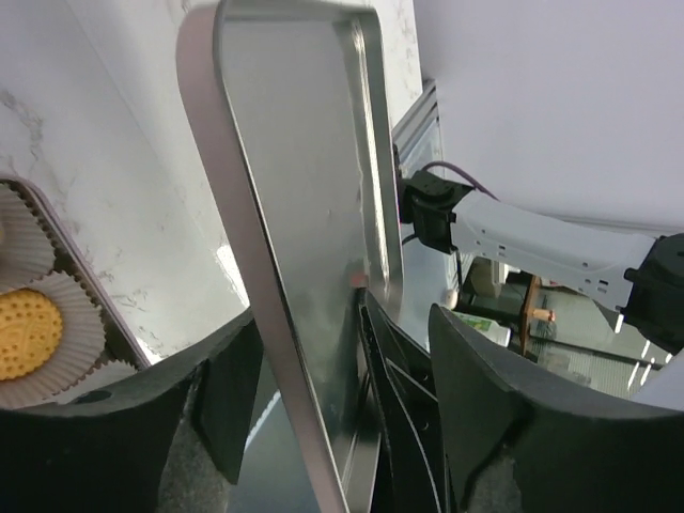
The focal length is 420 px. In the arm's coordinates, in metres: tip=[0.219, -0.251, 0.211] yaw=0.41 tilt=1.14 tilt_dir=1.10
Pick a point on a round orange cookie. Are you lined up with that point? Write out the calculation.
Round orange cookie: pixel (32, 326)
Going straight down, the gripper lands at: (56, 245)
Gap right in the picture ≈ -0.026 m
Gap up in the picture ≈ -0.040 m
Picture right, in the arm's axes = (cos(yaw), sin(yaw)) = (cos(0.41), sin(0.41)) = (0.917, 0.399)
Picture up, in the arm's axes = (-sin(yaw), cos(yaw)) = (-0.399, 0.917)
Move = gap right × picture right + gap up × picture up = -0.026 × (0.917, 0.399) + (-0.040) × (-0.399, 0.917) = (-0.008, -0.047) m
Goal = tip + move = (0.219, -0.251) + (-0.008, -0.047) = (0.211, -0.298) m
Length of the move = √((-0.008)² + (-0.047)²) = 0.048 m
Lined up (within 0.02 m)? 0.048 ≥ 0.02, so no
